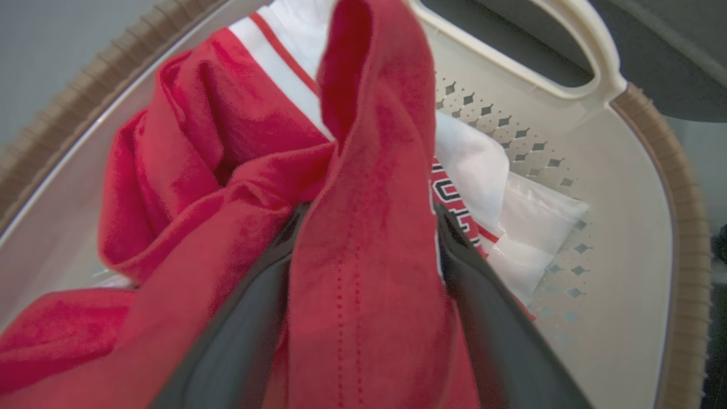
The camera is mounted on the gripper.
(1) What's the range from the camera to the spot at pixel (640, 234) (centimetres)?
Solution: Close to 12.8 centimetres.
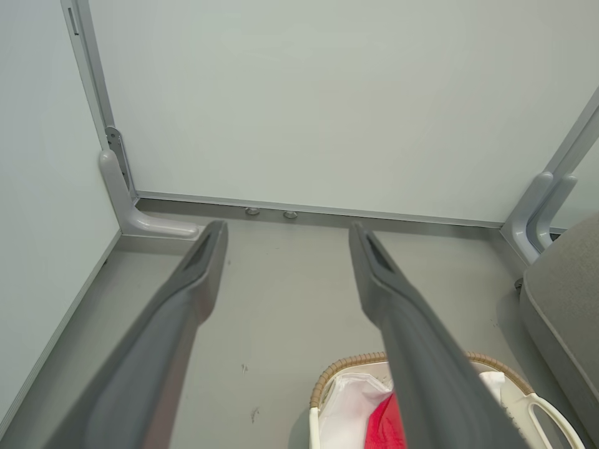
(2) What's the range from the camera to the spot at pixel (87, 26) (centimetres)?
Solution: Close to 46.3 centimetres.
